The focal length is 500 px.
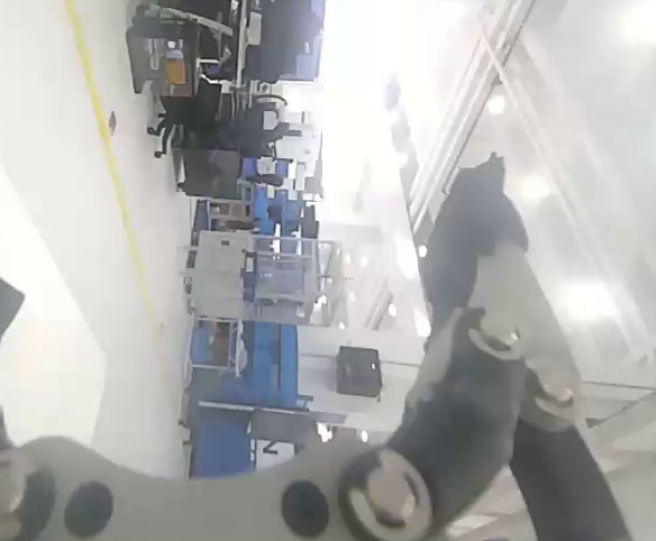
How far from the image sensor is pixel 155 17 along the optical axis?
2513 mm

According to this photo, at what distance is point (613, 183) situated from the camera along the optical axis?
6.043m

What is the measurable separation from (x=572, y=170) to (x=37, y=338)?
21.832 feet

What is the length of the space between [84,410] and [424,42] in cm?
723.6

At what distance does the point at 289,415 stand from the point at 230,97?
374.8 cm

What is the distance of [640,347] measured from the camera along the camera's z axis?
6166 mm

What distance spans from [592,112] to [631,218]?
3.903 ft

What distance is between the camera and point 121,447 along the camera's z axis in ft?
11.843

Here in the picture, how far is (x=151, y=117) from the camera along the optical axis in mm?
3247

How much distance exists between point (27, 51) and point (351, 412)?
549.0 centimetres

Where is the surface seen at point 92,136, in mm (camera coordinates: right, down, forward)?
(-1190, -668, 2289)

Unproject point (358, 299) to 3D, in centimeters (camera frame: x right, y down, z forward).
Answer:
(33.6, 29.7, 734.6)

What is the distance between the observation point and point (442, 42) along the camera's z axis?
700.5 cm

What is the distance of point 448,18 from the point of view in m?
6.816

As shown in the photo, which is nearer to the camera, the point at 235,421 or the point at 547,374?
the point at 547,374

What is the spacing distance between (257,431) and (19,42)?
514.4 cm

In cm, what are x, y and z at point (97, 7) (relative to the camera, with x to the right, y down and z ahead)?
(-113.1, -129.9, 210.7)

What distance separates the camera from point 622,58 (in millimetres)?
5686

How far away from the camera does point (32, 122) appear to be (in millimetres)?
1675
